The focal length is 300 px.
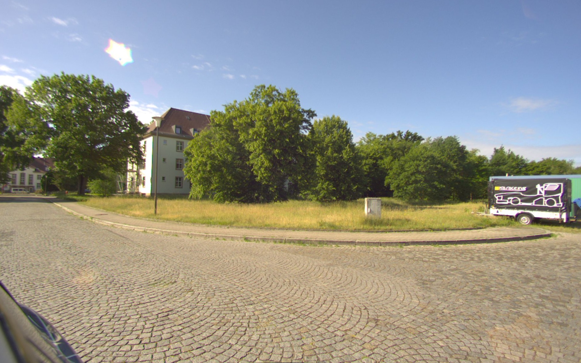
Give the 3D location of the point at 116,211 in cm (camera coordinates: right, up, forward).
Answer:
(-1129, -204, 2008)

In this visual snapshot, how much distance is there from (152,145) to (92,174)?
12.7 metres

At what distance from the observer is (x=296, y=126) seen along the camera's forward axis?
30.6 m

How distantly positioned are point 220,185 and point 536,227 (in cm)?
2545

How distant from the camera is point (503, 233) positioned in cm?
1204

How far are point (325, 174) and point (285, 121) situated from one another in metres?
12.3

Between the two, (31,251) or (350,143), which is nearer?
(31,251)

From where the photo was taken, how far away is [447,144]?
58.6 meters

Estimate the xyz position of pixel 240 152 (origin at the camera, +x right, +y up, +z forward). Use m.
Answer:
(-4.72, 2.78, 31.03)

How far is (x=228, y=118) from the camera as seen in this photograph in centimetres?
2970

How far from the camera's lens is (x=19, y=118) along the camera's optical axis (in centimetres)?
3938

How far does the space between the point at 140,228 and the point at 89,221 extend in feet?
20.4

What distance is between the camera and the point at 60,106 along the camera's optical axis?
1670 inches

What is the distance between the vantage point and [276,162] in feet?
98.5

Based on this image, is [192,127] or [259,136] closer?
[259,136]

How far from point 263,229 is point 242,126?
1667 cm

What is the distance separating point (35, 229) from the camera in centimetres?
1199

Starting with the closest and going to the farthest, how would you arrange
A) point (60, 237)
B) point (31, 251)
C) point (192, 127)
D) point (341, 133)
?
1. point (31, 251)
2. point (60, 237)
3. point (341, 133)
4. point (192, 127)

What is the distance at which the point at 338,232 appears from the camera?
11271mm

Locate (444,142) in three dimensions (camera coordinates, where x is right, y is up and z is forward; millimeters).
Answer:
(31242, 7271, 59276)

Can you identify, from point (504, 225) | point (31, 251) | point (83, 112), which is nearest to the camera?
point (31, 251)

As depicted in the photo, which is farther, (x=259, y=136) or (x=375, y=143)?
(x=375, y=143)

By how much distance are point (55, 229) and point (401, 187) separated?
50.6 metres
